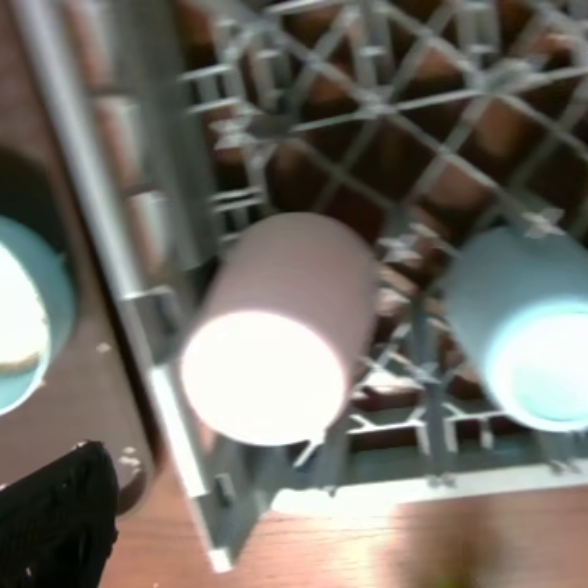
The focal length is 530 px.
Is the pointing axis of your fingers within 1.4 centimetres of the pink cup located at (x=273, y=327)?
No.

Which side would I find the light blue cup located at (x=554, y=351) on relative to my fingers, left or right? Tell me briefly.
From what I can see, right.

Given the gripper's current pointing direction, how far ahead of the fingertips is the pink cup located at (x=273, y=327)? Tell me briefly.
That'd be 8.2 centimetres.

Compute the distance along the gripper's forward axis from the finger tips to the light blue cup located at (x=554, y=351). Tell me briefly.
Around 8.9 centimetres to go.

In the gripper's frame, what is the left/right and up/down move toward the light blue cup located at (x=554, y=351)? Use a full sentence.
The gripper should go 7.1 centimetres to the right and 2.6 centimetres down.

